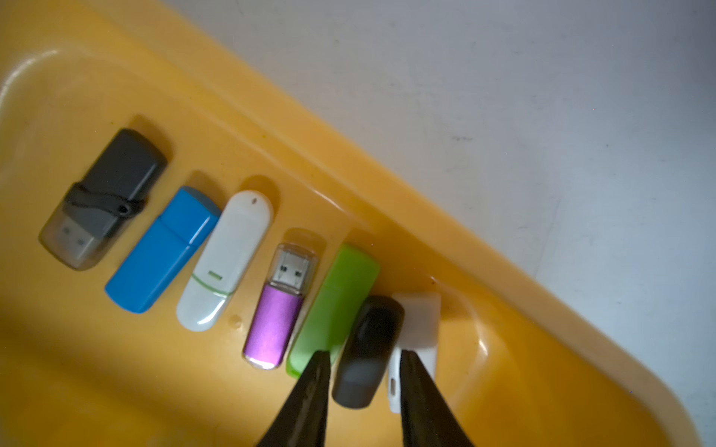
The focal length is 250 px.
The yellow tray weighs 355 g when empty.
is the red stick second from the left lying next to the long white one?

The stick second from the left is blue, not red, and it does lie next to the long white one.

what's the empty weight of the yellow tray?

355 g

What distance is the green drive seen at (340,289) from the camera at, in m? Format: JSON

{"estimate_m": 0.102}

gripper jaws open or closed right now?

open

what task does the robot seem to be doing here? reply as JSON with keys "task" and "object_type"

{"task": "picking from or placing into a tray", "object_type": "USB flash drive"}

